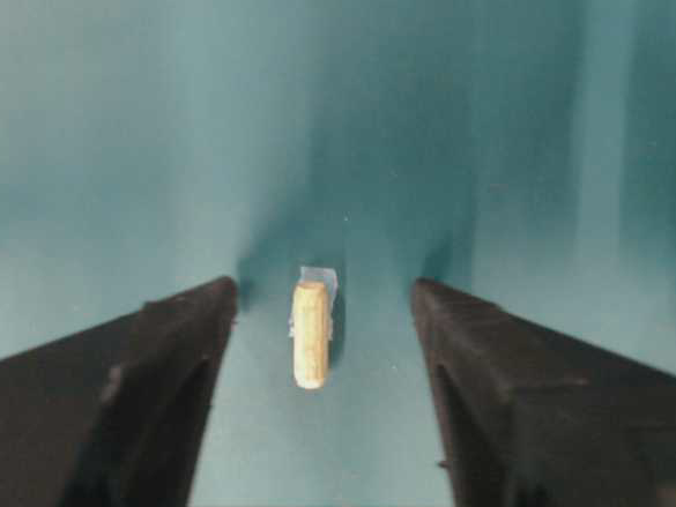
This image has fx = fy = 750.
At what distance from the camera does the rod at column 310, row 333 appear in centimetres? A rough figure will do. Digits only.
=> 17
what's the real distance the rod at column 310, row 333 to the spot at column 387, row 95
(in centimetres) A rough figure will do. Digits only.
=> 6
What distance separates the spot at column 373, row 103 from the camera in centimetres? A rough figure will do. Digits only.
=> 16
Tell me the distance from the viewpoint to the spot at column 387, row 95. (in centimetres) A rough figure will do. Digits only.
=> 16
